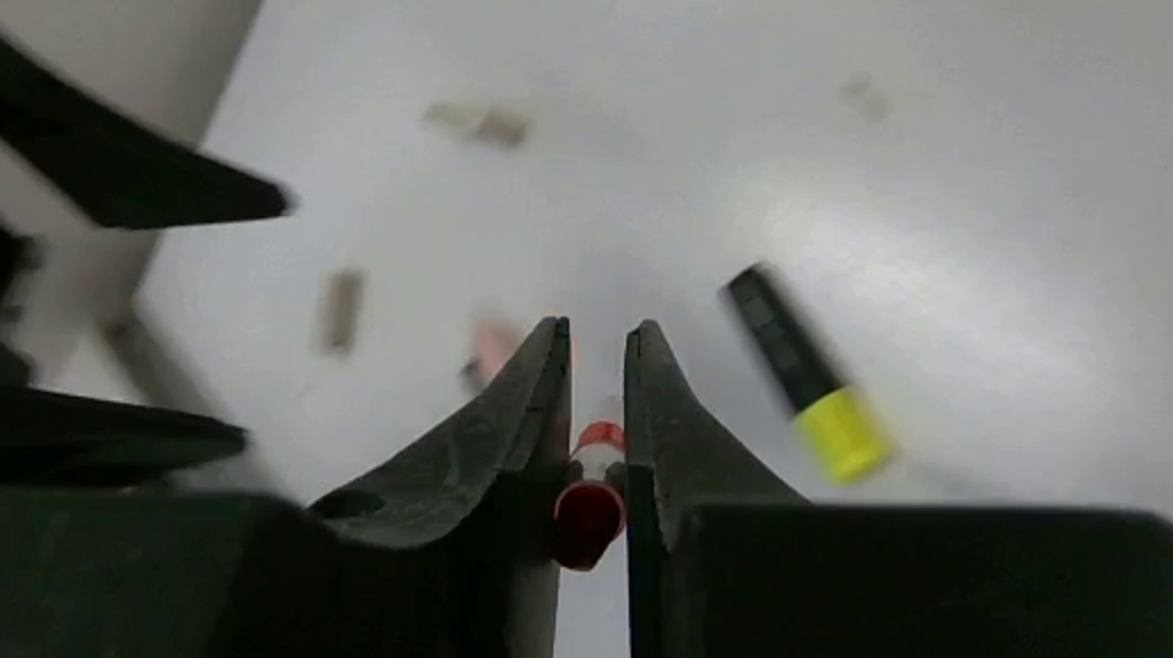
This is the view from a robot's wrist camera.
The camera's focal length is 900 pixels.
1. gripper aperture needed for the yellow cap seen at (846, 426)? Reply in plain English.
My estimate is 29mm.
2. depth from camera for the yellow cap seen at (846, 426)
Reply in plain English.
Its depth is about 375mm.
